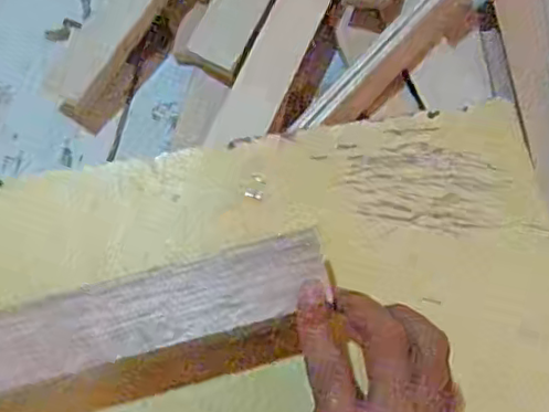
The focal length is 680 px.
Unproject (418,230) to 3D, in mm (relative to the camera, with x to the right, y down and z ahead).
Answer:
(84, 13, 392)

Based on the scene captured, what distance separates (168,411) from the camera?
0.369m

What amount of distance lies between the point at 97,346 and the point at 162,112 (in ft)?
0.898

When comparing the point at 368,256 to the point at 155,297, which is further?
the point at 368,256

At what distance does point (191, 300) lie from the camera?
34.8 centimetres

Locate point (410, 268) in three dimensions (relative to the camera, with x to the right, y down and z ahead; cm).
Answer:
(7.8, 3.5, 38.7)

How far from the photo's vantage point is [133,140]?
1.876 feet

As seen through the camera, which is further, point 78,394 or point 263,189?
point 263,189

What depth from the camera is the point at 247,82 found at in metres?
0.525

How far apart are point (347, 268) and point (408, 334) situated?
0.263 ft

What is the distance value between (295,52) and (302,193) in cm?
17.5

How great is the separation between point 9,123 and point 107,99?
3.31 inches

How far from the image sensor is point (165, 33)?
0.568 m

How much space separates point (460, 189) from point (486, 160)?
2.6 centimetres

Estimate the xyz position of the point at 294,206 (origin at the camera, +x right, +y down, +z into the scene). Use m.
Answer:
(0.012, -0.001, 0.398)

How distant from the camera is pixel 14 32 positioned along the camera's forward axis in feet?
1.972

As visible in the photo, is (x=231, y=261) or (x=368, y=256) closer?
(x=231, y=261)

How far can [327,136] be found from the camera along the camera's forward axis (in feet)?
1.342

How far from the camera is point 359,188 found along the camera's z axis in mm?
400

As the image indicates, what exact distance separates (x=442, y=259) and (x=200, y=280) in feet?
0.455

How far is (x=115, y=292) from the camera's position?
0.354 metres
